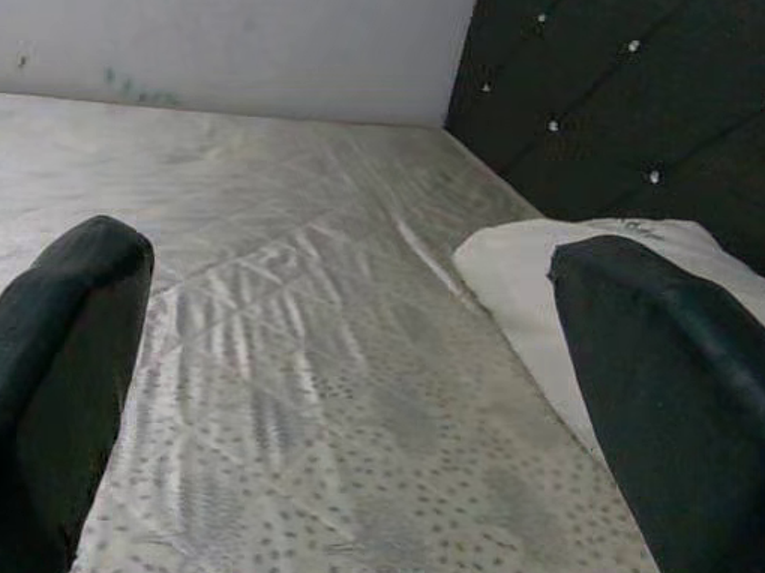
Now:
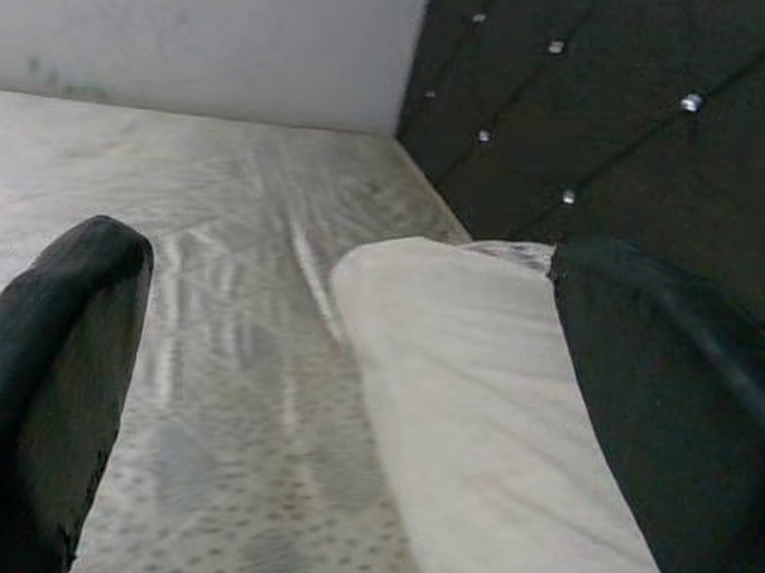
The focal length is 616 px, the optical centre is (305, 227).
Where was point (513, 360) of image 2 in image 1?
hidden
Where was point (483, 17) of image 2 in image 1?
[545, 17]
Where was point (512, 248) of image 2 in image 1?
[627, 224]
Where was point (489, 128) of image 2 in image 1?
[560, 119]
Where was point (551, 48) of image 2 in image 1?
[627, 47]
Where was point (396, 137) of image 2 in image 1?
[446, 129]
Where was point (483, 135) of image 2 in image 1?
[553, 126]
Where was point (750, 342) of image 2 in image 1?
on the gripper
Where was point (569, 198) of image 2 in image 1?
[656, 179]
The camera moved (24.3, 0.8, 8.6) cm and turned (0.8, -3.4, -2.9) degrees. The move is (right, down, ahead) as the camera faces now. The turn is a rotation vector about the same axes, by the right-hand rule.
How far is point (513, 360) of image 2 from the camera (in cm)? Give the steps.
Same point in image 1: hidden, so can't triangulate
Depth by eye ≈ 53.6 cm
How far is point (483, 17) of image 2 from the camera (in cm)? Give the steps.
Same point in image 1: (545, 17)
Lens distortion: small
Without the rotation = (545, 17) rotated by (-0.8, 3.4, 2.9) degrees = (597, 35)
Parallax in x = 597 - 483 = 114 px
Pixels from centre = 597 - 305 = 292 px
Depth = (focal length × move right - pixels from centre × move ahead) / parallax = (616 × 24.3 - 292 × 8.6) / 114 = (14968.8 - 2511.2) / 114 = 12457.6 / 114 = 109.3 cm
